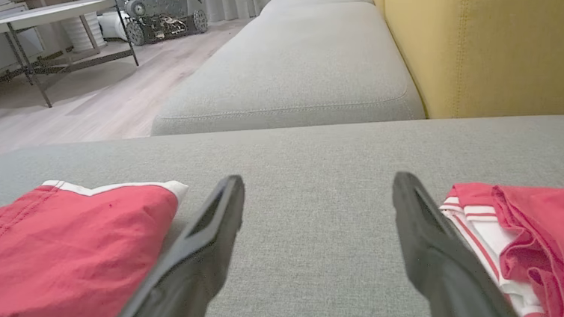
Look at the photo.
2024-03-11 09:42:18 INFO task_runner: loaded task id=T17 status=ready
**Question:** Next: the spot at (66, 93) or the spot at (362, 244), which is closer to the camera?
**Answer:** the spot at (362, 244)

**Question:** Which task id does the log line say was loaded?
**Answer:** The log line says task T17 was loaded.

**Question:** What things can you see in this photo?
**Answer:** I can see a sofa, folded cloths, part of a table, a wheeled machine on the floor and two gripper fingers.

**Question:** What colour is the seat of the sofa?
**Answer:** Light grey

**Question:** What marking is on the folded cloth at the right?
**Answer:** It has red stripes on a white band.

